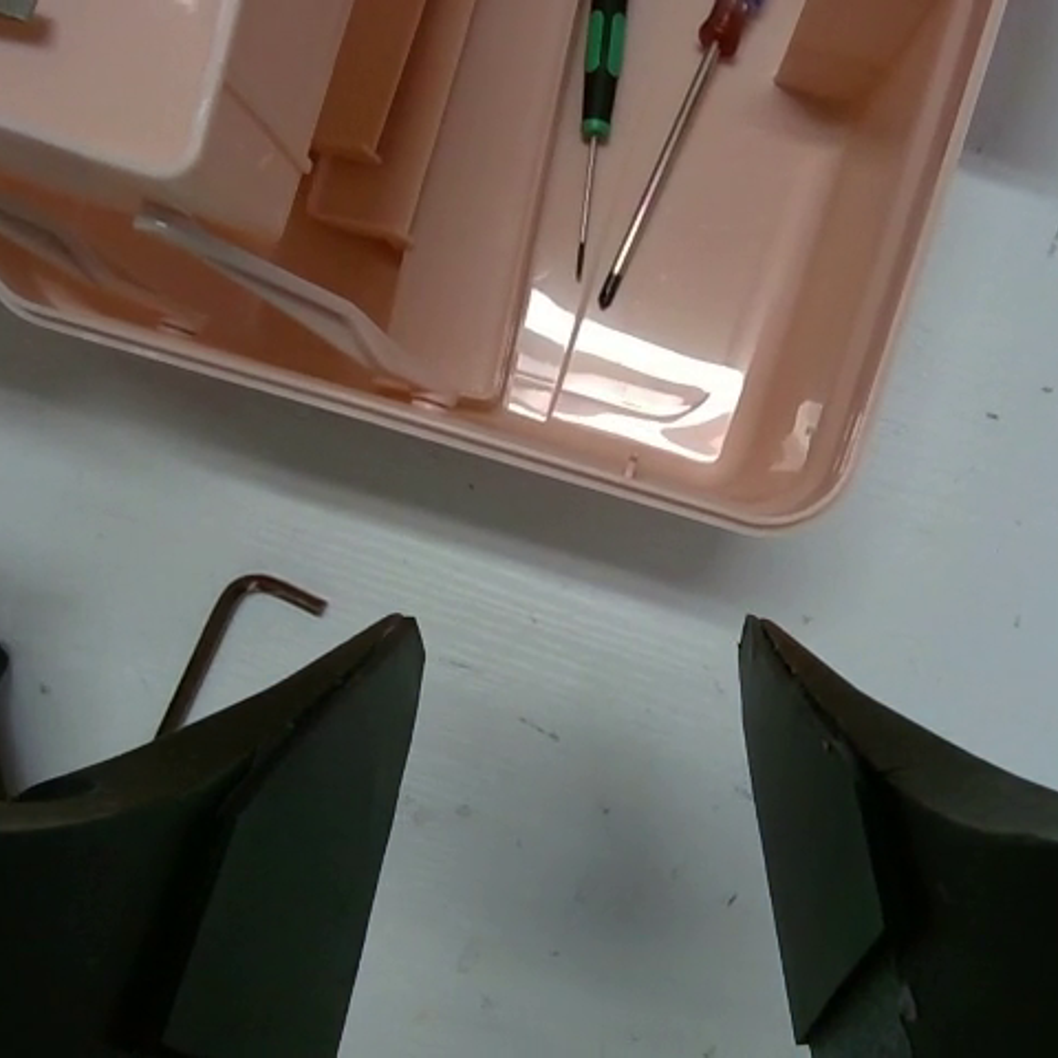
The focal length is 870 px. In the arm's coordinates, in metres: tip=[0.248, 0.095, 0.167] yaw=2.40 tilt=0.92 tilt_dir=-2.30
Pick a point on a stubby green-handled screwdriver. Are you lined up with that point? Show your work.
Stubby green-handled screwdriver: at (602, 71)
Spot straight below the gripper: (606, 603)
Gap right in the image ≈ -0.002 m
Gap up in the image ≈ 0.183 m
Image right, in the arm's axes = (cos(yaw), sin(yaw)) = (cos(2.40), sin(2.40)) = (-0.737, 0.675)
Image up, in the arm's axes = (-sin(yaw), cos(yaw)) = (-0.675, -0.737)
Move = gap right * image right + gap up * image up = -0.002 * (-0.737, 0.675) + 0.183 * (-0.675, -0.737) = (-0.122, -0.136) m
New position = tip + move = (0.248, 0.095) + (-0.122, -0.136) = (0.126, -0.041) m
Distance to move = sqrt((-0.122)^2 + (-0.136)^2) = 0.183 m
Lined up (within 0.02 m)? 0.183 >= 0.02, so no
